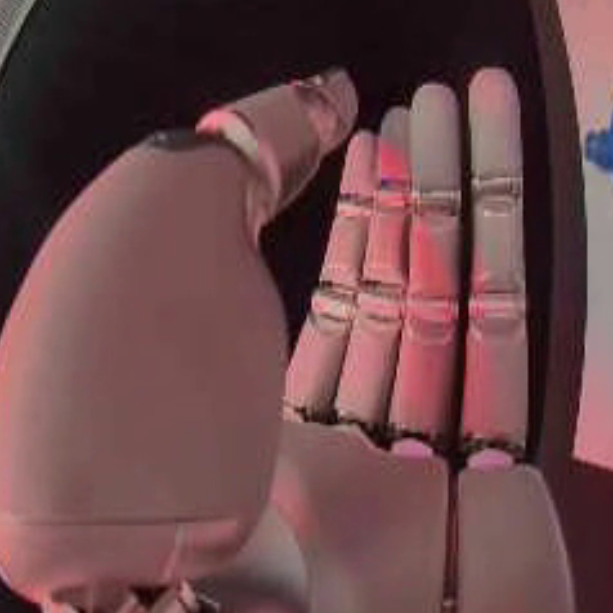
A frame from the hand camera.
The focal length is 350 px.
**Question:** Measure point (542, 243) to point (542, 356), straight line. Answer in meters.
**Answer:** 0.083 m

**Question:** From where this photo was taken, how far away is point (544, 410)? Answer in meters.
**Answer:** 0.263 m

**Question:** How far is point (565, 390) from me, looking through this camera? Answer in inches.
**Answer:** 9.6 in

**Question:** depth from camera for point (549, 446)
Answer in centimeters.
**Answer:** 24.9 cm

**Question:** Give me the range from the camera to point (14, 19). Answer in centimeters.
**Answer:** 70.0 cm

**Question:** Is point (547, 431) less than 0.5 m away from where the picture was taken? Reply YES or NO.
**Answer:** YES

